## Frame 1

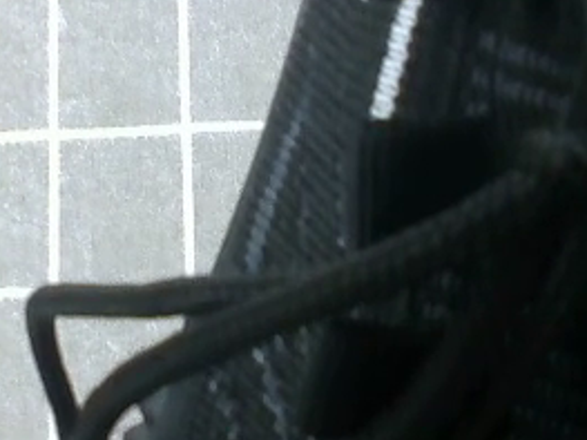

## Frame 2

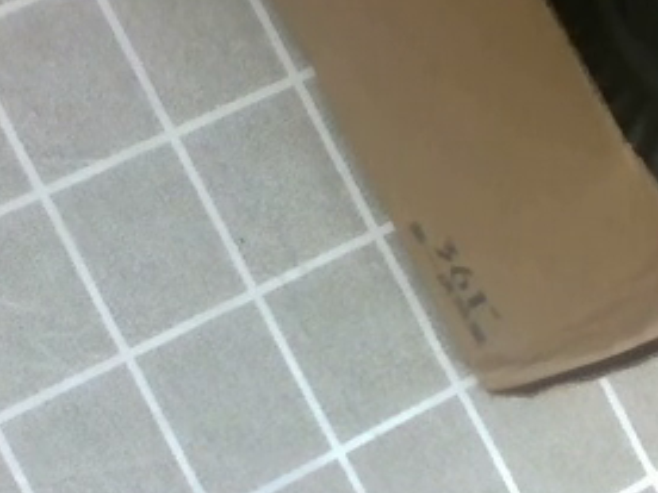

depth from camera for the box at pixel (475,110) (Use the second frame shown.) 32.3 centimeters
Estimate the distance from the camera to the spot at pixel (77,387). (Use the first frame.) 37.0 centimeters
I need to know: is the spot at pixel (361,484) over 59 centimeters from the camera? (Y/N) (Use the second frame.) N
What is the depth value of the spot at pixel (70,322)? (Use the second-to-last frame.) 37.6 centimeters
